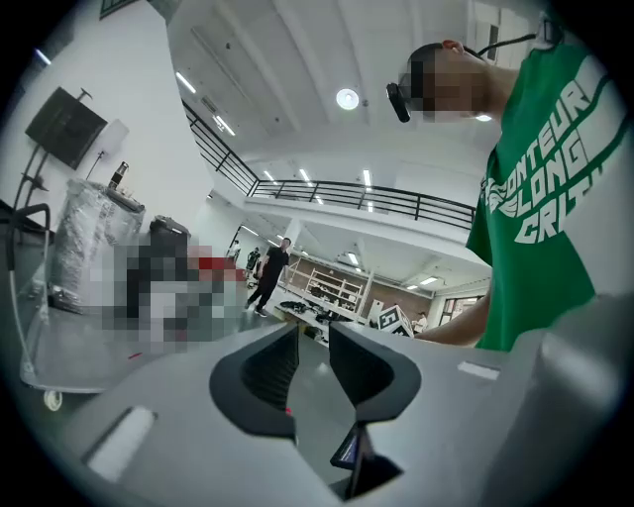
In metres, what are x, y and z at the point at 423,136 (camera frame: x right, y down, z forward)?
(3.184, -3.382, 3.215)

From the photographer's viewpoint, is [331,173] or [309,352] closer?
[309,352]

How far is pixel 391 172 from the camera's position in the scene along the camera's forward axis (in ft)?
15.61

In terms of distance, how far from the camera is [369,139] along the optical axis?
13.079 ft

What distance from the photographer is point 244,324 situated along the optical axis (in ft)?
6.84

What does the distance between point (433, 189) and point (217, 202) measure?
22.450 ft

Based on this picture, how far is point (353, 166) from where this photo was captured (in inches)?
209.61

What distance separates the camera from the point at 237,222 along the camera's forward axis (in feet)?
19.61

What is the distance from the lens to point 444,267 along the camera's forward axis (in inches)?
129.76

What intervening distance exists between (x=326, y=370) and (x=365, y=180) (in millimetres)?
6271

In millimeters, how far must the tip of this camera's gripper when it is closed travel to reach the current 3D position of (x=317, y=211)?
3416

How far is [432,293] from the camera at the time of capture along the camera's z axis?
5.94m

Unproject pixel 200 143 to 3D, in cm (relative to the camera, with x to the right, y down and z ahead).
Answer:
(-334.5, -313.7, 317.2)

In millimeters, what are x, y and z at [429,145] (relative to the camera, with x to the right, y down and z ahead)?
(3265, -3030, 3159)

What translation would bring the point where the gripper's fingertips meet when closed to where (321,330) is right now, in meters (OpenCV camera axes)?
(0.116, 1.613, 2.801)

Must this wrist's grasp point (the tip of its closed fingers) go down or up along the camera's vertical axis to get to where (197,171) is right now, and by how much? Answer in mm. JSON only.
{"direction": "up", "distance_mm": 1456}

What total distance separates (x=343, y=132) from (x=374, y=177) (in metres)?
2.08

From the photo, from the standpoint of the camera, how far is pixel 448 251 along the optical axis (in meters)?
2.17

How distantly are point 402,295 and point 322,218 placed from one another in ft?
19.41

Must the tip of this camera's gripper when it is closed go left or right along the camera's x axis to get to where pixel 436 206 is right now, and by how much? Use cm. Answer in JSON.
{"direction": "right", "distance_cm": 261.9}

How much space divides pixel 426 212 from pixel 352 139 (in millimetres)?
3413

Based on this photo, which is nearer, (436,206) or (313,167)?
(436,206)

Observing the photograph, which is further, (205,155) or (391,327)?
(205,155)

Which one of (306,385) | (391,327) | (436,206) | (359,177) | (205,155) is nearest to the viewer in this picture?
(391,327)

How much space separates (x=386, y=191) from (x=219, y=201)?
5638 mm

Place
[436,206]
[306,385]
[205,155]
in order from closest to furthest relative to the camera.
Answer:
[306,385] < [436,206] < [205,155]

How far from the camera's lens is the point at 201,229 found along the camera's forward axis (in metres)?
4.67
